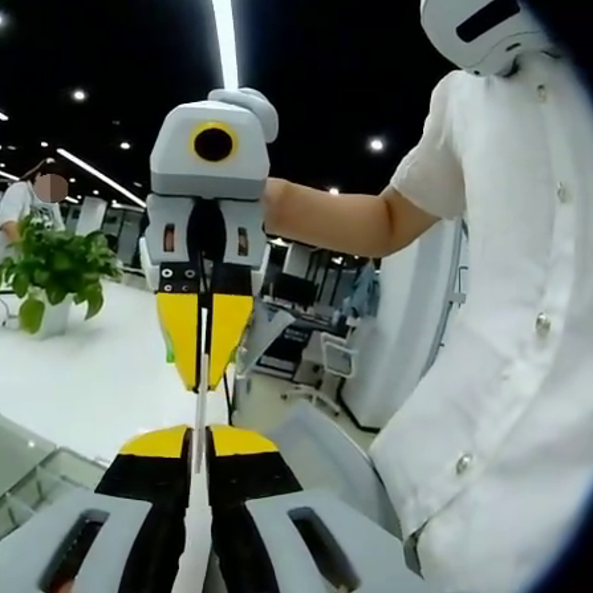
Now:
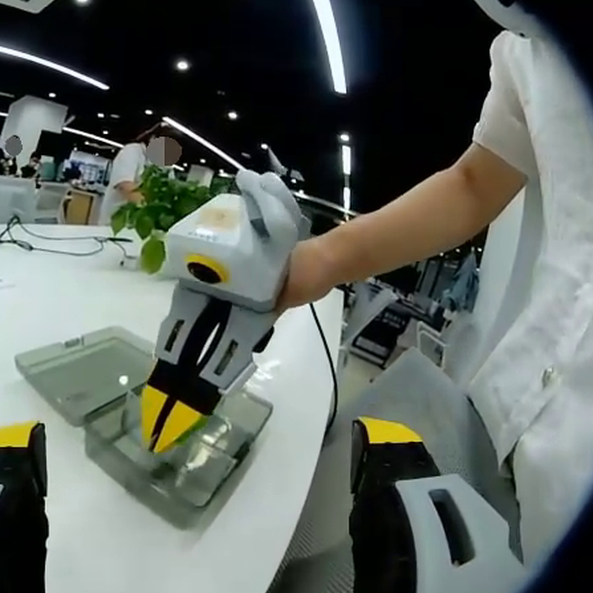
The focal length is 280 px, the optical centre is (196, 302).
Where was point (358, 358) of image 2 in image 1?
[265, 376]
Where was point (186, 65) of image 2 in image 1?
[83, 95]
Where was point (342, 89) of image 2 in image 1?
hidden
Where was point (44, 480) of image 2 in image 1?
on the gripper
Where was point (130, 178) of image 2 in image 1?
[15, 218]
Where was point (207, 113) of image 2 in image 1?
[100, 144]
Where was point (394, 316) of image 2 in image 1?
[296, 331]
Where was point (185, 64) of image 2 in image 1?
[81, 94]
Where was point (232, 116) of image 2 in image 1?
[125, 146]
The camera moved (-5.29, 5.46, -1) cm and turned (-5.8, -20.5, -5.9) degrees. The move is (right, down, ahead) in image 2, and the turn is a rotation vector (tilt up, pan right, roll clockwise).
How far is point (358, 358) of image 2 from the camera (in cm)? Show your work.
Same point in image 1: (265, 376)
Lens distortion: too large to triangulate
Depth by eye ≈ 266.1 cm
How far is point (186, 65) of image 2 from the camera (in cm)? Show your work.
Same point in image 1: (83, 95)
Lens distortion: too large to triangulate
Depth by eye ≈ 280.7 cm
